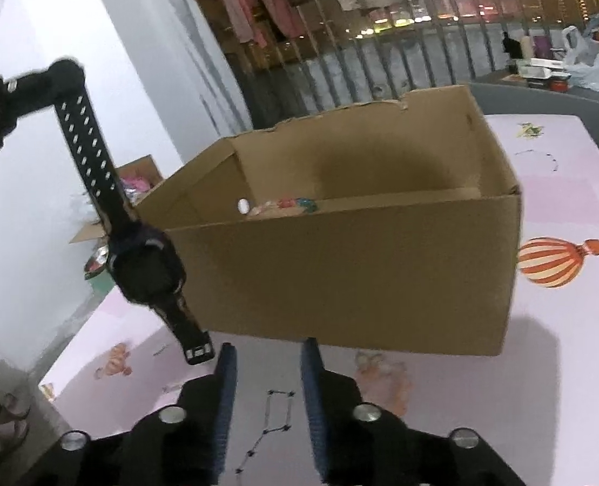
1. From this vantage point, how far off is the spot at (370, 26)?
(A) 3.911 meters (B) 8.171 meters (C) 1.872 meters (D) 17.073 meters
(C) 1.872 meters
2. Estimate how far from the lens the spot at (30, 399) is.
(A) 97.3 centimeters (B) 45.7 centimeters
(A) 97.3 centimeters
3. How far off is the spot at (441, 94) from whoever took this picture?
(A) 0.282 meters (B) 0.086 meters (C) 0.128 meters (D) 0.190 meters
(A) 0.282 meters
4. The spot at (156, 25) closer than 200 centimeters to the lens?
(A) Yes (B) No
(A) Yes
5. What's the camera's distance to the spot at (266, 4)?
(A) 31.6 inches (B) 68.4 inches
(B) 68.4 inches
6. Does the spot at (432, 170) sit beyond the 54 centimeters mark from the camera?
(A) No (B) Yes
(A) No
